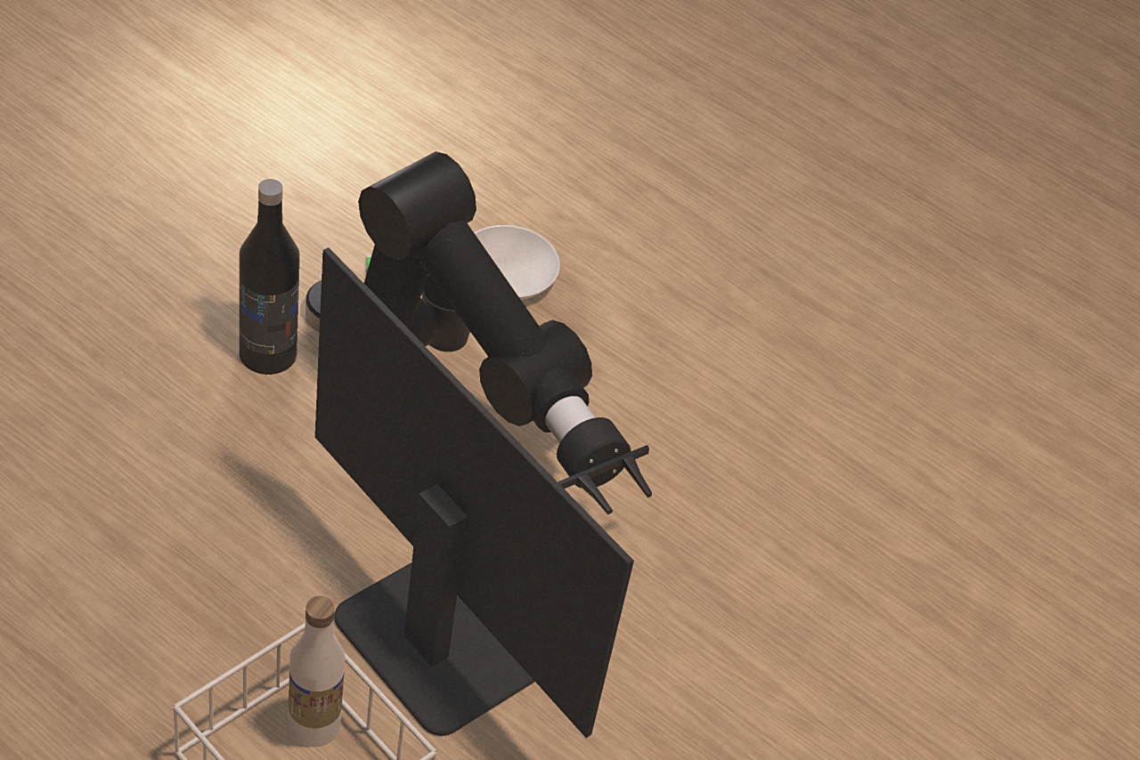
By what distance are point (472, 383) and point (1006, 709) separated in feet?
2.654

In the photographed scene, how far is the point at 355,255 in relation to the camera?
278.1 cm

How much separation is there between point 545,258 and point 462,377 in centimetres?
24.8

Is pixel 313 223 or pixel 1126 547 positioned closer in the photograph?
pixel 1126 547

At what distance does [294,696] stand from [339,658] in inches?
3.10

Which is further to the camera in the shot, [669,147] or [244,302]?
[669,147]

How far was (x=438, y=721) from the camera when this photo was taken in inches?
89.69

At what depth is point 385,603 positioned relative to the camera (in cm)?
237.9

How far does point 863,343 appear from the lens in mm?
2788

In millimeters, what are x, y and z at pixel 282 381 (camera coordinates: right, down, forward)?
(-379, 2, 2608)

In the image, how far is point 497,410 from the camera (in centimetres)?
245.2

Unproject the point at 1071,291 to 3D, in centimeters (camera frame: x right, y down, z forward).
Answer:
(73.9, -13.1, 291.4)

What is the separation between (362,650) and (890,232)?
3.588 ft

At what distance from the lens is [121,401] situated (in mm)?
2551

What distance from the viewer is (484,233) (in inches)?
110.27

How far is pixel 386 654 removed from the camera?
2.330m

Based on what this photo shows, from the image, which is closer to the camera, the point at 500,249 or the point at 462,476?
the point at 462,476
